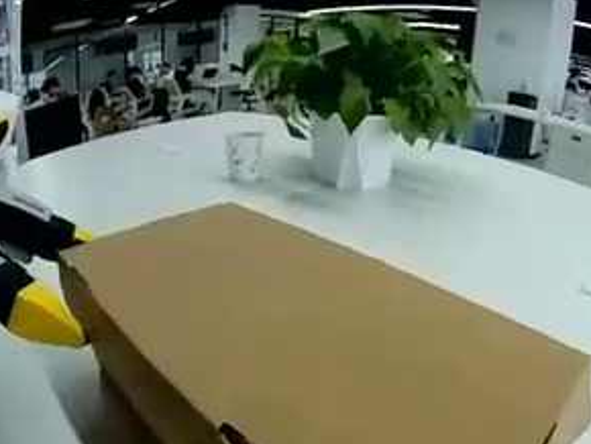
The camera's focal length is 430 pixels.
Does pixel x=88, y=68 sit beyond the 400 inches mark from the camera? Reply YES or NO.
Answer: NO
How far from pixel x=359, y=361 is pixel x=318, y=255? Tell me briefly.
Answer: The vector from pixel x=318, y=255 to pixel x=359, y=361 has a length of 3.4 inches.
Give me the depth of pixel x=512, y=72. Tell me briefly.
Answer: Pixel x=512, y=72 sits 181.4 inches from the camera.
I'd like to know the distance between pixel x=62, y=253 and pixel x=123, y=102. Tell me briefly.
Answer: Taking depth into account, pixel x=62, y=253 and pixel x=123, y=102 are 241.6 inches apart.
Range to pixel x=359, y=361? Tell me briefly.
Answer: From where the picture was taken, pixel x=359, y=361 is about 5.7 inches away.
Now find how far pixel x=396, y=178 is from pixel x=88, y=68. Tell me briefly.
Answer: From pixel x=88, y=68 to pixel x=396, y=178 it is 258.0 inches.
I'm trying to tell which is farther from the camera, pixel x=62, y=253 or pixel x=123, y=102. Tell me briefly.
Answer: Ranking pixel x=62, y=253 and pixel x=123, y=102 by depth, the farther comes out as pixel x=123, y=102.
